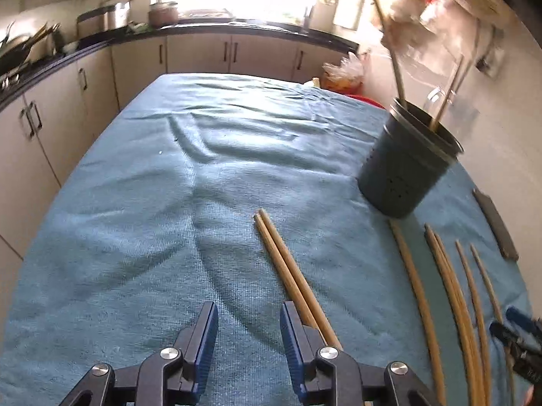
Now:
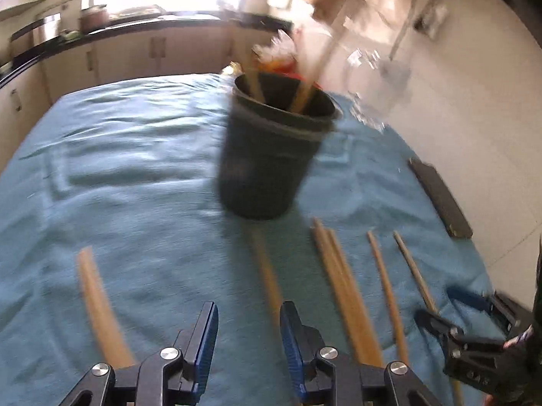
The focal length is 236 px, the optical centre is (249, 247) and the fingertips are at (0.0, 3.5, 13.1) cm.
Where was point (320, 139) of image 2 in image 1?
[449, 161]
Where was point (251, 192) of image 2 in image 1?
[398, 192]
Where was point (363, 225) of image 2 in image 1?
[452, 236]
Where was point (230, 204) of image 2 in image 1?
[373, 200]
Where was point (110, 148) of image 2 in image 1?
[248, 129]
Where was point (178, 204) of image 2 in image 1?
[333, 192]
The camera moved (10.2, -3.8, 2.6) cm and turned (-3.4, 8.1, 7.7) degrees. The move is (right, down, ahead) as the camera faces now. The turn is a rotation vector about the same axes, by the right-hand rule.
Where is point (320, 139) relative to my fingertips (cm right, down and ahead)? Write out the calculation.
In image 1: (449, 161)
Lens distortion: too large to triangulate
Estimated depth ~ 13.3 cm
Right of the camera ~ 4.4 cm
Down from the camera ~ -6.8 cm
Offset = (right, down, depth) - fingertips = (4.4, -6.8, 13.3) - (0.0, 3.5, 13.1) = (4.4, -10.3, 0.2) cm
Between the fingers? no
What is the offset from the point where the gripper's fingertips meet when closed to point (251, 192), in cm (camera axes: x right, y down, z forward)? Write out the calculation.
In image 1: (398, 192)
Lens distortion: too large to triangulate
Estimated depth ~ 17.2 cm
Right of the camera = (x - centre x) * depth / focal length = (251 - 249) * 17.2 / 236 = 0.1 cm
Down from the camera = (y - centre y) * depth / focal length = (192 - 247) * 17.2 / 236 = -4.0 cm
Offset = (right, down, depth) - fingertips = (0.1, -4.0, 17.2) - (0.0, 3.5, 13.1) = (0.1, -7.5, 4.1) cm
Between the fingers? no
